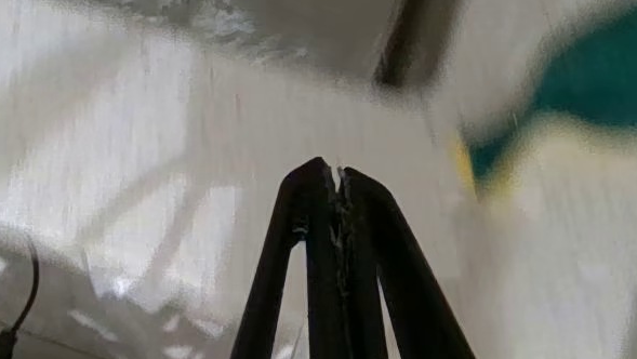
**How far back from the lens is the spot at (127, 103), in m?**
approx. 0.289 m

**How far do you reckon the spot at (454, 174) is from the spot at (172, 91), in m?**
approx. 0.122 m

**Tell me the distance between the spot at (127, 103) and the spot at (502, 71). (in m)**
approx. 0.160 m

